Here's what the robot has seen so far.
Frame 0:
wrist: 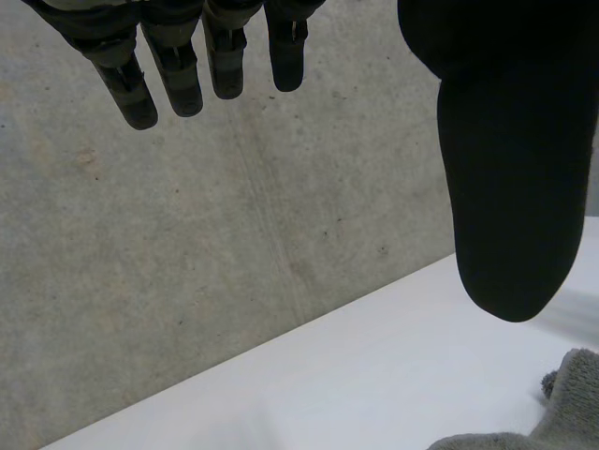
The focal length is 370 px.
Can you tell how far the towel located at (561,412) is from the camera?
12.9 inches
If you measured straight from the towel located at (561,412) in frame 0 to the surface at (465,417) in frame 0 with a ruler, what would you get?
4.1 inches
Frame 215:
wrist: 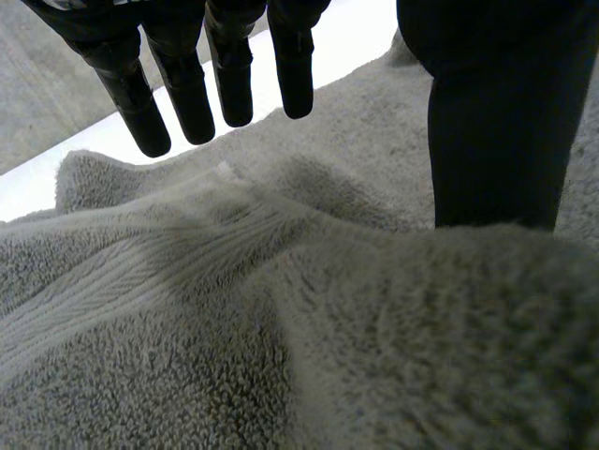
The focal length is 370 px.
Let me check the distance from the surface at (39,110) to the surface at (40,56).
3.0 inches
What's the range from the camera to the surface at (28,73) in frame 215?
20.8 inches
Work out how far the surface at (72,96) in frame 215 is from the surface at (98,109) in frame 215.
1.6 inches
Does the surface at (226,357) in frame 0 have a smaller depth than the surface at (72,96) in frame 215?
No
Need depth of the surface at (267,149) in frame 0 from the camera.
26.6 inches
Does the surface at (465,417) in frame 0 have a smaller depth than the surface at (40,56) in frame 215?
Yes
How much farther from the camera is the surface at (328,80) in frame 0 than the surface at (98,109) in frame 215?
4.3 inches
